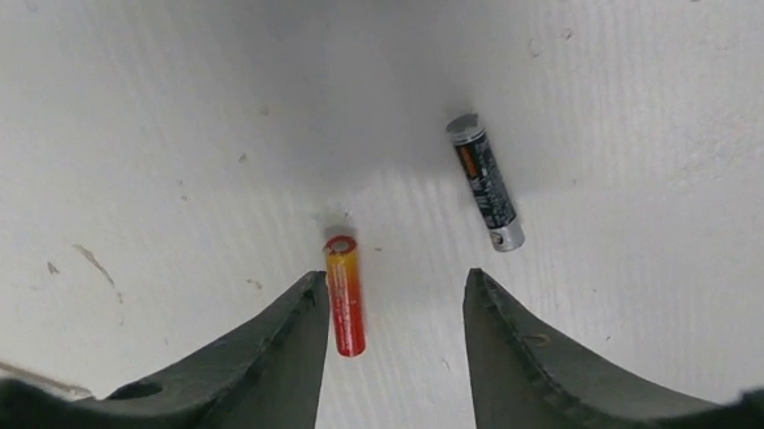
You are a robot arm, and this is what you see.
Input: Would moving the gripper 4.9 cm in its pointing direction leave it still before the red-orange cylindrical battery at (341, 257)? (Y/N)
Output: N
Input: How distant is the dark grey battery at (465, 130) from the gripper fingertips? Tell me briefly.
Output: My estimate: 4.5 cm.
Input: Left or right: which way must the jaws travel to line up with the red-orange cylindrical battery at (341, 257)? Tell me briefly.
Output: The answer is left.
